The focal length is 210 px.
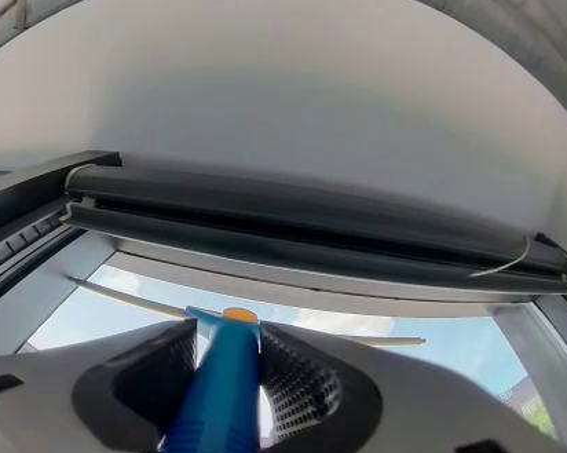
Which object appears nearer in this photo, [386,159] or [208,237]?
[208,237]

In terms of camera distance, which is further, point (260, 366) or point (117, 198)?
point (117, 198)

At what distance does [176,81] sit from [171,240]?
0.666 ft

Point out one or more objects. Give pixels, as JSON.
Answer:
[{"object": "squeegee", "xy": [218, 416]}]

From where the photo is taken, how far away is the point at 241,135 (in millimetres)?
234

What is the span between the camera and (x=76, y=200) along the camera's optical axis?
138mm

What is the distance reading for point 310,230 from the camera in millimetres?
166

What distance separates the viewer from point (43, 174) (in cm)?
11.4

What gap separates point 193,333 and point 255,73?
0.255m

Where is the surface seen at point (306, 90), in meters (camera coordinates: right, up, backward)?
(0.032, 0.154, -0.215)

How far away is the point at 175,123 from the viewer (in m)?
0.219

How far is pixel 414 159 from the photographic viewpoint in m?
0.257

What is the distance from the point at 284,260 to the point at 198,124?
19.8 cm

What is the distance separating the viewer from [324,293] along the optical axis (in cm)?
23.6

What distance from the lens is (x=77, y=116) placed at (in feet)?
0.624

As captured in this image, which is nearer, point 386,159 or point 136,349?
point 136,349

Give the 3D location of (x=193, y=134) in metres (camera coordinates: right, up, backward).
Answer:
(-0.109, 0.118, -0.228)

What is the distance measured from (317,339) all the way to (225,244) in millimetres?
88
